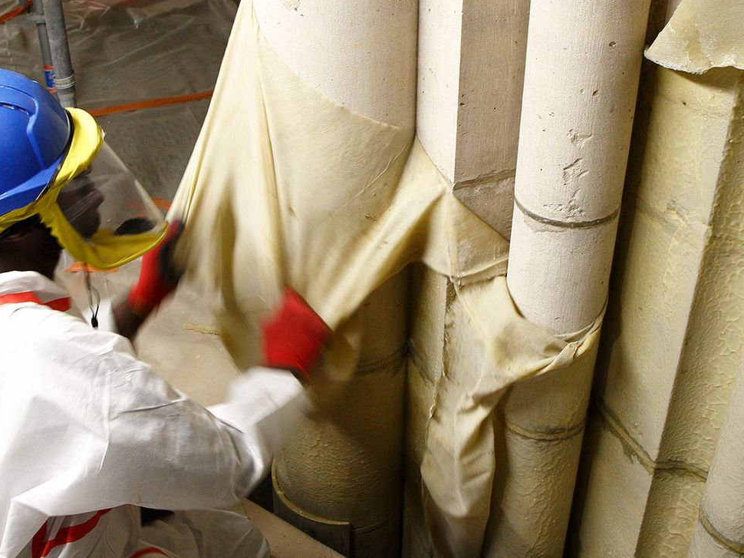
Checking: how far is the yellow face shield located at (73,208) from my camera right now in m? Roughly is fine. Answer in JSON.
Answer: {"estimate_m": 2.0}
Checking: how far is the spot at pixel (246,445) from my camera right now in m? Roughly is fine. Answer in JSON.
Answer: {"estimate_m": 1.9}
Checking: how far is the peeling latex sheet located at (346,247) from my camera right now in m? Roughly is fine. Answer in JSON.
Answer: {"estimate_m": 2.2}
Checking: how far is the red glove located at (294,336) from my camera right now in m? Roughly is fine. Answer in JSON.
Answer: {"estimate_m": 2.0}
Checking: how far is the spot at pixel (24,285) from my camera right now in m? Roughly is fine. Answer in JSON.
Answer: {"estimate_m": 1.8}
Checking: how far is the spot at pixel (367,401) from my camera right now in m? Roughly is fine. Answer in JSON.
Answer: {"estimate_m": 2.5}
